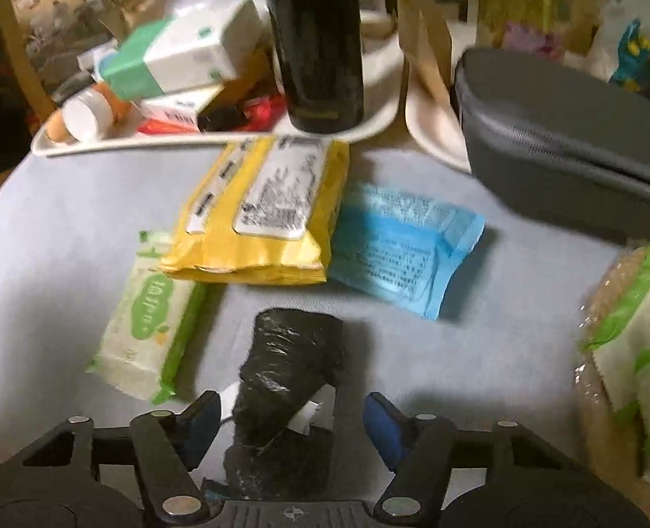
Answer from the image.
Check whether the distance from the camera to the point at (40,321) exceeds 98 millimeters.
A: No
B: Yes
B

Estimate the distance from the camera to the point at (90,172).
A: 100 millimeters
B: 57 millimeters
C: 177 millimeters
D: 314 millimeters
D

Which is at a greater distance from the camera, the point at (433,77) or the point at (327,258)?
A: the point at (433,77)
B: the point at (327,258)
A

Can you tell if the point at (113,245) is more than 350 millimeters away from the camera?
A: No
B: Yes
A

